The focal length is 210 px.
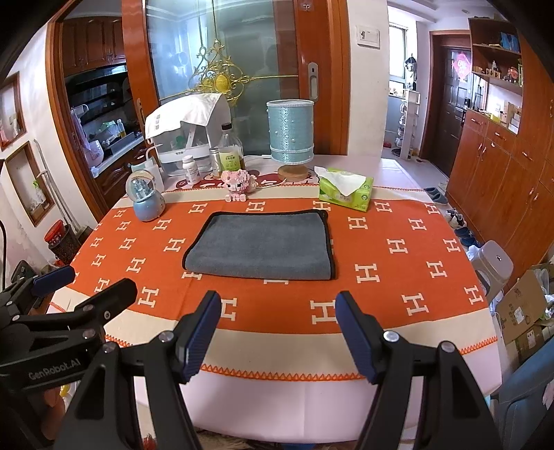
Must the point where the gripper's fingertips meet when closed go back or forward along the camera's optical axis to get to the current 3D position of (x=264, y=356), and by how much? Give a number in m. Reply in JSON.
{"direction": "forward", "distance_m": 0.160}

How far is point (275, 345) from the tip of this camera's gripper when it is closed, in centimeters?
21.6

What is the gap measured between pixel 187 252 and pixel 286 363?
11.43 inches

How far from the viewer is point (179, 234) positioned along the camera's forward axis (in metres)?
0.51

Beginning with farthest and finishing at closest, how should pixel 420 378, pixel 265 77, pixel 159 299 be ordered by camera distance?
pixel 265 77, pixel 159 299, pixel 420 378

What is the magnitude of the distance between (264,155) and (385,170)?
47.9 cm

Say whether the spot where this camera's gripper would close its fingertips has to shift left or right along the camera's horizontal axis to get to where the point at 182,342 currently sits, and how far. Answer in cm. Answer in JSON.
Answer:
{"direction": "left", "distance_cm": 4.2}

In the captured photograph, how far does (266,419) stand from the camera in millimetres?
216

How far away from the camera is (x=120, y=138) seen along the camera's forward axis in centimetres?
138.2

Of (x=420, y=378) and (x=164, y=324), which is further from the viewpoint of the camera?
(x=164, y=324)

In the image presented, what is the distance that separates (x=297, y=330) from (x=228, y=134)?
0.55 meters

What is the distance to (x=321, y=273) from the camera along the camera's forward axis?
373 mm

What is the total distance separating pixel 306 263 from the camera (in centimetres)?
39.0

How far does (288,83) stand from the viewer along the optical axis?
0.66 metres

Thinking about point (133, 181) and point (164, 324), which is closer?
point (164, 324)

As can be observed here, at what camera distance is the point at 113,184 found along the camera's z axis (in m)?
1.30

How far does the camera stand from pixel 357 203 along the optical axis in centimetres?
50.6

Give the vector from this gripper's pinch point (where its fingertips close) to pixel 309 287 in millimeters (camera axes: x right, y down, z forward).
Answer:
(56, 54, 245)

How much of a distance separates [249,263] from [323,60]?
748mm

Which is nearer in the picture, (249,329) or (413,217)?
(249,329)

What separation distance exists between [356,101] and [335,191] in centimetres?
45.5

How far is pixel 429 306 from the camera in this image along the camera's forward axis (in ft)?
1.01

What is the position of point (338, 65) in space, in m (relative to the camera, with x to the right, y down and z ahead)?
(0.222, -0.626, 0.559)

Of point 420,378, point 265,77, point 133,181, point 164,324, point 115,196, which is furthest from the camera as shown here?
point 115,196

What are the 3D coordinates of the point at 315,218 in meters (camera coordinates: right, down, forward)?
(0.089, -0.046, 0.492)

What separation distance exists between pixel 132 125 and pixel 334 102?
6.764ft

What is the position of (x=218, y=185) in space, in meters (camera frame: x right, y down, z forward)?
(-0.197, -0.174, 0.674)
